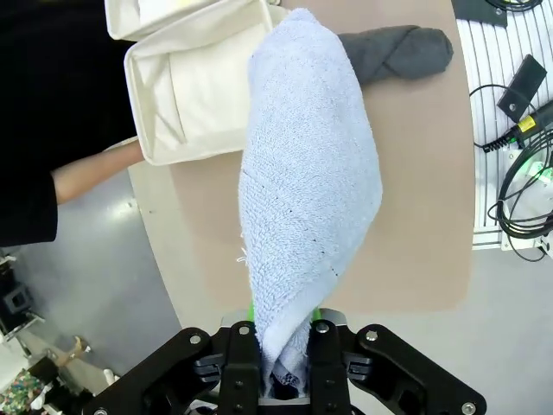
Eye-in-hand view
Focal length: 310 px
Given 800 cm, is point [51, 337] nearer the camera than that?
Yes

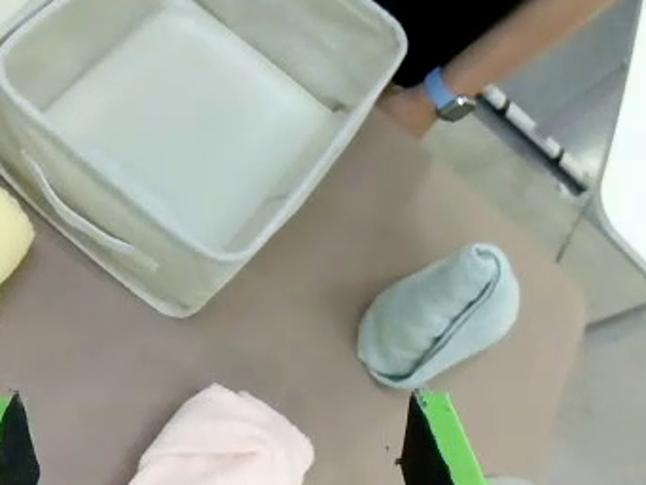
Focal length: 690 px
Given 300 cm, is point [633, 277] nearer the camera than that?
Yes

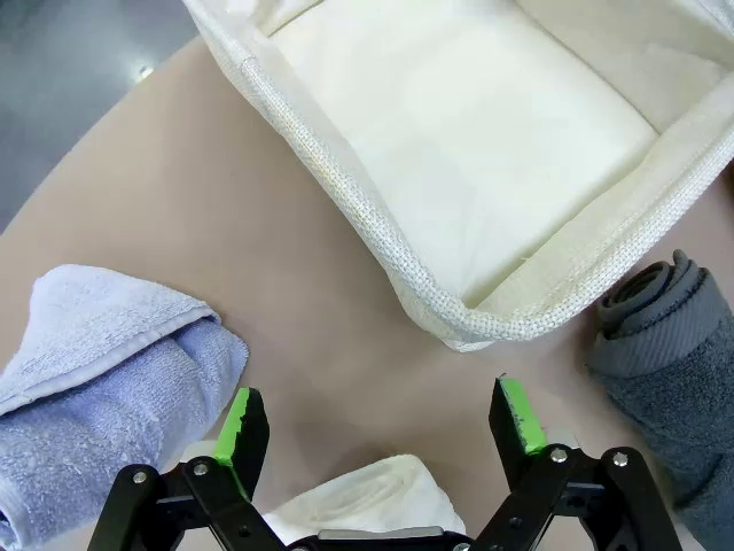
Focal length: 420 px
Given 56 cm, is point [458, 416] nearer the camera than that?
Yes

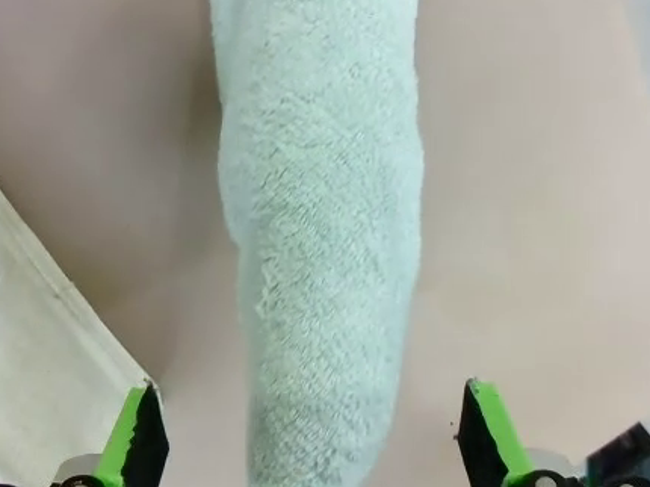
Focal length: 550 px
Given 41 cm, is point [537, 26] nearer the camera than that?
Yes

